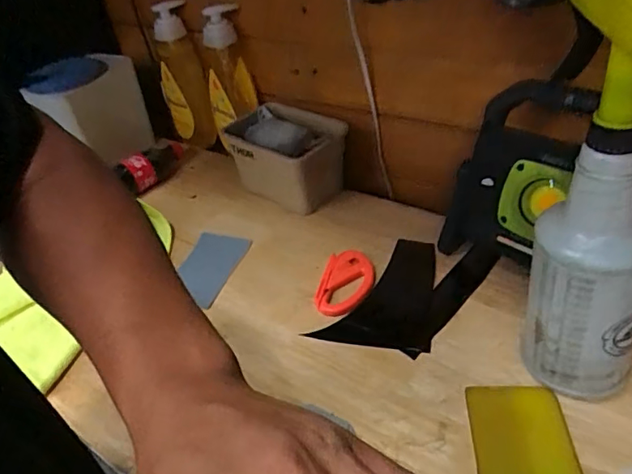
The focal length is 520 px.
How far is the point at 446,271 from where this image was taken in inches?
24.13

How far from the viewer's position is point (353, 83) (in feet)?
2.449

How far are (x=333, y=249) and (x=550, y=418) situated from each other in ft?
1.004

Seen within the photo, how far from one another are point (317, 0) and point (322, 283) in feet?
1.278

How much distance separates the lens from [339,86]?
0.754 meters

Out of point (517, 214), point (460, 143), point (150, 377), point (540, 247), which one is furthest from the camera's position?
point (460, 143)

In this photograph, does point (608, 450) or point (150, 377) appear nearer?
point (150, 377)

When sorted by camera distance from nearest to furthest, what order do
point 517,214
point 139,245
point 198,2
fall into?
point 139,245 < point 517,214 < point 198,2

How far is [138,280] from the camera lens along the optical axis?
0.280 meters

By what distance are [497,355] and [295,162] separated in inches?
12.72

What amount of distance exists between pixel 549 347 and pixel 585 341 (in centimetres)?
2.9

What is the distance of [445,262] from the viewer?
0.619 meters

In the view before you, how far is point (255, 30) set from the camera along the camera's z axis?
76.4cm

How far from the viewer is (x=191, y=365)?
9.59 inches

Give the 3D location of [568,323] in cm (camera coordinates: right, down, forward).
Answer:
(19.6, 6.7, 42.6)

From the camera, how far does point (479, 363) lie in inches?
20.25

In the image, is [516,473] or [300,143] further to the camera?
[300,143]

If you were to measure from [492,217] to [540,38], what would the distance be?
7.32 inches

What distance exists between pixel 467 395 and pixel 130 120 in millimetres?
739

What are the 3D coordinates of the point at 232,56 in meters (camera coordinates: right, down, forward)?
(-0.130, -0.282, 0.797)

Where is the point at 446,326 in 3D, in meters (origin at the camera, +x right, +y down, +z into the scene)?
(0.134, 0.092, 0.556)

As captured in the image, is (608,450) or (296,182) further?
(296,182)

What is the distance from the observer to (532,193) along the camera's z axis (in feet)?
1.779
